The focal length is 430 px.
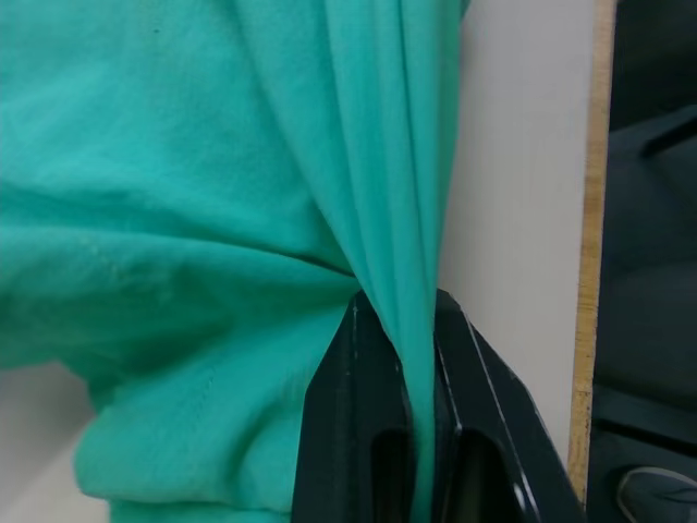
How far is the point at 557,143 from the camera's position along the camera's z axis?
12.2 cm

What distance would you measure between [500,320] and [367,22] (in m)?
0.079

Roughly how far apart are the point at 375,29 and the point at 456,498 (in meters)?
0.075

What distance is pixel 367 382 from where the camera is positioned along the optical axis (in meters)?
0.062

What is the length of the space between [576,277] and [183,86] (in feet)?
0.363

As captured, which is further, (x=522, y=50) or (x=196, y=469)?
(x=522, y=50)

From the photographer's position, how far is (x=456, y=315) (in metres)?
0.072

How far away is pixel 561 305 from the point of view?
11.0cm

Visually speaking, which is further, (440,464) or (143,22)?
(143,22)

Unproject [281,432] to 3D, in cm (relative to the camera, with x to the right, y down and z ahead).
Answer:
(-1.5, 3.9, 9.7)

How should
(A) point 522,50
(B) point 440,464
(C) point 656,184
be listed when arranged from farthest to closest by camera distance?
1. (C) point 656,184
2. (A) point 522,50
3. (B) point 440,464

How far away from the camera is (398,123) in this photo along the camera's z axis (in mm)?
69

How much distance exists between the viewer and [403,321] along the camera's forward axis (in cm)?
6.7

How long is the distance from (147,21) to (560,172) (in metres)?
0.119

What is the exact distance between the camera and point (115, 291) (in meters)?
0.096

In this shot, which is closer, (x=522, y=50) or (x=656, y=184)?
(x=522, y=50)

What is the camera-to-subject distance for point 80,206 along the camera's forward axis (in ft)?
0.328

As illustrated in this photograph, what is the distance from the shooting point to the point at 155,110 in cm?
10.7

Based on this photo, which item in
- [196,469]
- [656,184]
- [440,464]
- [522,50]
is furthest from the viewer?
[656,184]

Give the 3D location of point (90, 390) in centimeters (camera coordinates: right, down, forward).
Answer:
(-7.0, 3.5, 11.5)

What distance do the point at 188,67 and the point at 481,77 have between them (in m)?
0.086

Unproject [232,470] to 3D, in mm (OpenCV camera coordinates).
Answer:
(-26, 47, 95)

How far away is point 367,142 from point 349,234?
17mm
